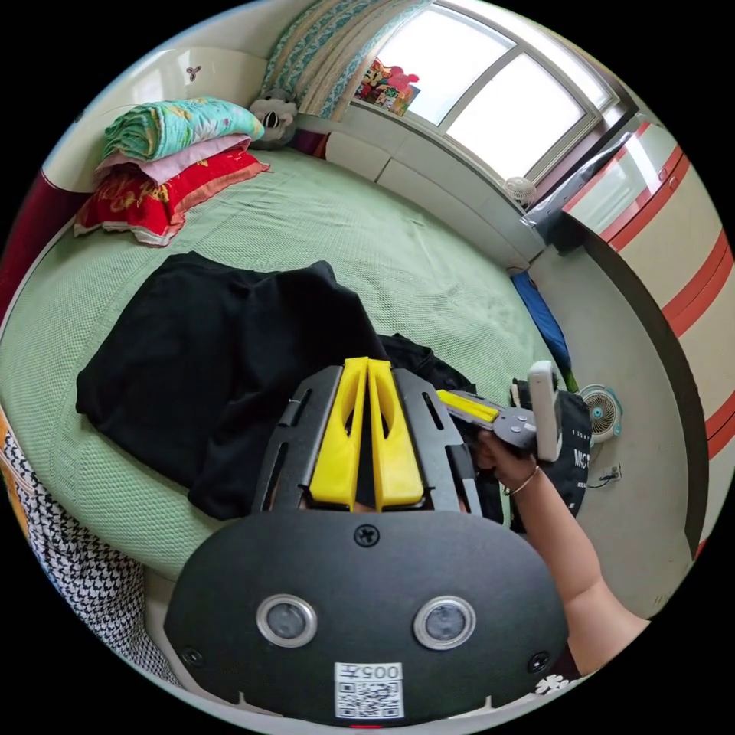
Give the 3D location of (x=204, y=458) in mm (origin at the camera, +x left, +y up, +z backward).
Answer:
(198, -100, -199)

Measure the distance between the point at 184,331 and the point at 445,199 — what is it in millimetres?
1588

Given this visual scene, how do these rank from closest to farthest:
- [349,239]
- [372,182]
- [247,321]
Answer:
[247,321] → [349,239] → [372,182]

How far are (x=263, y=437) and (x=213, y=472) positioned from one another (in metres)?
0.077

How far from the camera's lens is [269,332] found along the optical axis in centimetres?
27.5

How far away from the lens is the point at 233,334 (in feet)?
0.859

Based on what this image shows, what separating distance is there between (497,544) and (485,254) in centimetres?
179.4

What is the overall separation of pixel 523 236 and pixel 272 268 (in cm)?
182.3

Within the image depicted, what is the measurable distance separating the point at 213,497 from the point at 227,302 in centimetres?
26.6

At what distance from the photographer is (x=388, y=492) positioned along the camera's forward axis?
0.211 feet

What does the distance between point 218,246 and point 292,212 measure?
0.283m

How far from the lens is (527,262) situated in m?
1.396

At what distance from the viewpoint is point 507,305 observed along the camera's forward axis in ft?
3.207

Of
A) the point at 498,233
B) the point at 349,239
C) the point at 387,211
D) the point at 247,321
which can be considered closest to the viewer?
the point at 247,321

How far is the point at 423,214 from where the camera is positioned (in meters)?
1.081

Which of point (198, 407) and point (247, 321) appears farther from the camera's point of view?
point (247, 321)

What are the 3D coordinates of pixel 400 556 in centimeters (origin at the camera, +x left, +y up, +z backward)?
(-0.7, -4.6, -4.3)

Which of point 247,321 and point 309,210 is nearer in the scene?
point 247,321

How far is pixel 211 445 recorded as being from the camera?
209 millimetres

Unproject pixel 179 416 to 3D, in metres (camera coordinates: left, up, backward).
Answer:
(0.235, -0.051, -0.201)

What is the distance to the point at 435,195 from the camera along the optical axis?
1.089 m

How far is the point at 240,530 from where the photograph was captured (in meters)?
0.044

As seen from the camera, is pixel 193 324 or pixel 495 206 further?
pixel 495 206
